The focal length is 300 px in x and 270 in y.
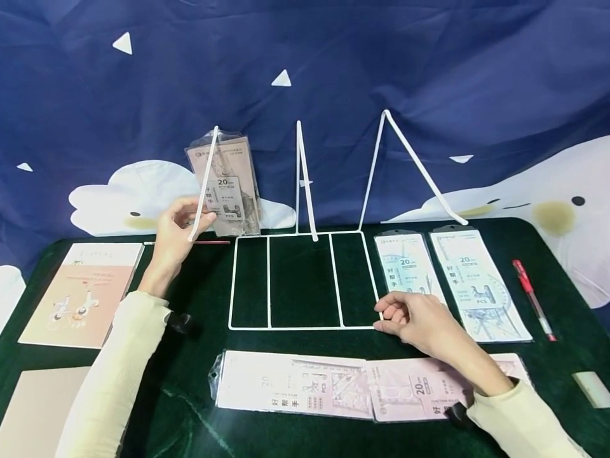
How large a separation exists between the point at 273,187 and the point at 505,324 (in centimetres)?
43.9

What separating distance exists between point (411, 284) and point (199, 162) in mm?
420

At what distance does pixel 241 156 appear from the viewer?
424mm

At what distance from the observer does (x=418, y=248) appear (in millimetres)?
611

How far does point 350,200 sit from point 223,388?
40.4 cm

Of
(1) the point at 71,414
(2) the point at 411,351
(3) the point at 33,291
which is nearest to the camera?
(1) the point at 71,414

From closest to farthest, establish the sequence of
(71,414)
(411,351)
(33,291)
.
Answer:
(71,414) → (411,351) → (33,291)

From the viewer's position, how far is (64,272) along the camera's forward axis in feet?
1.92

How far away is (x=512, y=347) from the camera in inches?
19.77

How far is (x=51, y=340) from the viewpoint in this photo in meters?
0.49

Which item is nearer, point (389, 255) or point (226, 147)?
point (226, 147)

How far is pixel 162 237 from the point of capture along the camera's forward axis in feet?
1.48

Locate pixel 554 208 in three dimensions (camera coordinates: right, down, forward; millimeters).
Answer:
(437, -42, 612)

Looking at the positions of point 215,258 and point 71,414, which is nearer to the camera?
point 71,414

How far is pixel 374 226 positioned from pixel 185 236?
0.38m

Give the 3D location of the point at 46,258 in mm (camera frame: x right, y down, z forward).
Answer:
(-589, 76, 616)

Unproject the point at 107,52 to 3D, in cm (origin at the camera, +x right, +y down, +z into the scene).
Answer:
(-20.6, -20.6, 29.2)

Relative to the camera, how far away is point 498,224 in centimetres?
65.5

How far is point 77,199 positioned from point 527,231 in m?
0.86

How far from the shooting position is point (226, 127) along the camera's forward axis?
16.22 inches

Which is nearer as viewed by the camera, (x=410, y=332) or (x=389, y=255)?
(x=410, y=332)

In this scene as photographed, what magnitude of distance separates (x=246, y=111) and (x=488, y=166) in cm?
34.0

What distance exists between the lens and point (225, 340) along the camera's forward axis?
50.4 cm
